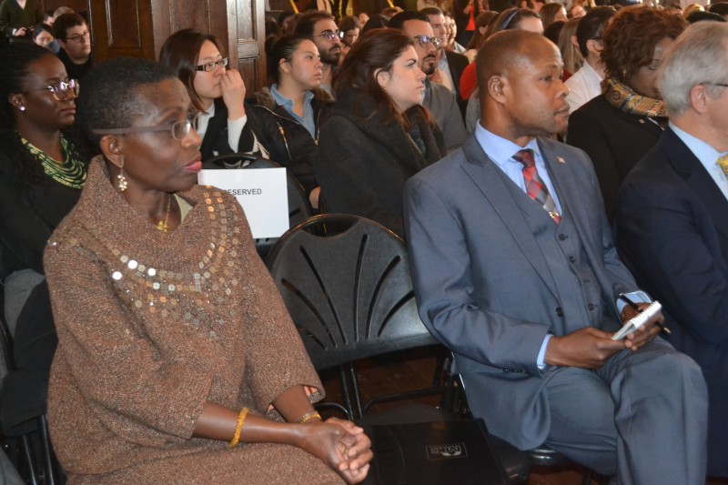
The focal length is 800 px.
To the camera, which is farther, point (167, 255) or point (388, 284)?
point (388, 284)

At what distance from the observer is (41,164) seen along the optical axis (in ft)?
10.1

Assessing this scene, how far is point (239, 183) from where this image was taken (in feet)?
9.93

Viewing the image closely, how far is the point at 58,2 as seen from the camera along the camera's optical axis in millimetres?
10992

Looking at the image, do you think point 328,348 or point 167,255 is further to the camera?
point 328,348

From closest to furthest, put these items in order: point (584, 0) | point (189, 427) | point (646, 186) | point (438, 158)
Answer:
point (189, 427) → point (646, 186) → point (438, 158) → point (584, 0)

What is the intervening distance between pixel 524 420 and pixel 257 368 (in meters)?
0.74

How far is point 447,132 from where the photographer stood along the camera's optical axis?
464 cm

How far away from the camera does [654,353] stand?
2.15 m

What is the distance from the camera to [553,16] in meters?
7.31

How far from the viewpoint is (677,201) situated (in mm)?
2473

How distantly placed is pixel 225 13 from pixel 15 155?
9.06 ft

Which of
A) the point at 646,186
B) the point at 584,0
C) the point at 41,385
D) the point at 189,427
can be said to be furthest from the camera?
the point at 584,0

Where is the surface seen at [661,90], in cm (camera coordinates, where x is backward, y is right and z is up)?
(-276, 102, 52)

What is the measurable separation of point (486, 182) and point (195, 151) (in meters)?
0.89

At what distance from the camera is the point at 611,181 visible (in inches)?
136

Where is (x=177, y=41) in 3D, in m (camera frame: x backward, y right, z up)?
(-4.17, -0.97, 1.05)

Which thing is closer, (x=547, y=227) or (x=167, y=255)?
(x=167, y=255)

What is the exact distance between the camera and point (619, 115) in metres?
3.47

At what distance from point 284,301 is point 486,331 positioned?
593mm

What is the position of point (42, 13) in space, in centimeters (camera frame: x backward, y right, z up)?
(-953, -383, 273)

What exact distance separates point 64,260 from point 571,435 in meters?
1.38

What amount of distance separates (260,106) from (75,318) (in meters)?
2.90
